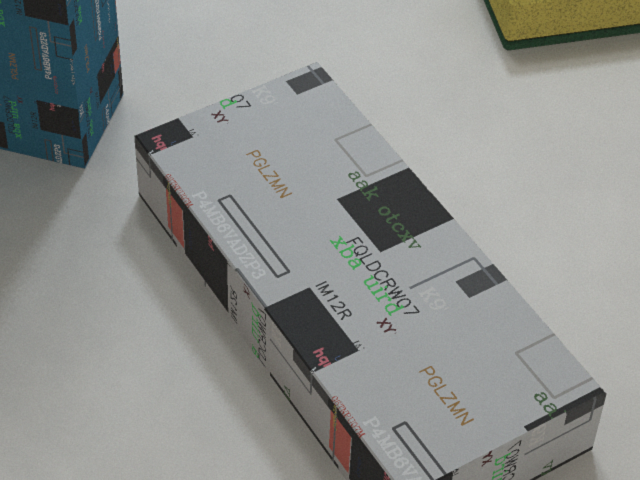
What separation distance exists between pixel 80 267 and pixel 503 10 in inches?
10.33

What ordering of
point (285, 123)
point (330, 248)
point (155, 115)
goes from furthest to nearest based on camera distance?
point (155, 115) → point (285, 123) → point (330, 248)

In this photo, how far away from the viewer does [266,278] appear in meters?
0.754

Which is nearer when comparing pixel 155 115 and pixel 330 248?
pixel 330 248

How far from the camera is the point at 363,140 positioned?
0.810 metres

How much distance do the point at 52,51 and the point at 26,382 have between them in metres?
0.152

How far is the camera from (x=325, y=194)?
0.787m

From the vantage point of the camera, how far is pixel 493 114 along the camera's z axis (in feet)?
2.898

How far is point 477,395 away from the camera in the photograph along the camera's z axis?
71.6 centimetres

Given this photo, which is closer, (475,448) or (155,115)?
(475,448)

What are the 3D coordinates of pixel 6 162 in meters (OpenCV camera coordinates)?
(-0.153, -0.038, 0.853)

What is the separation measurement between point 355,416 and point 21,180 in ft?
0.766

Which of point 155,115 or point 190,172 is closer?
point 190,172

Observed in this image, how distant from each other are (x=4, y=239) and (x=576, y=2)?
0.316m

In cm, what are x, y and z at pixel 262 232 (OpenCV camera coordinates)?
(-2.5, -0.3, 77.1)

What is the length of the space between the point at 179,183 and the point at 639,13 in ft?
0.914

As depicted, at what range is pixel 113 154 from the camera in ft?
2.816

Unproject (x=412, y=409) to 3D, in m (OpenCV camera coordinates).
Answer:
(0.038, 0.069, 0.711)

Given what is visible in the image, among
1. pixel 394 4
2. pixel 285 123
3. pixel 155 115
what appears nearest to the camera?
pixel 285 123

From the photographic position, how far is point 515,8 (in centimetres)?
89.1

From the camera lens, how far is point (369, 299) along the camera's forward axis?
74.8 centimetres

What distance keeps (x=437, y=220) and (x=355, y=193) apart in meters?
0.040

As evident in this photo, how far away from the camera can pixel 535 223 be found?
2.742 feet
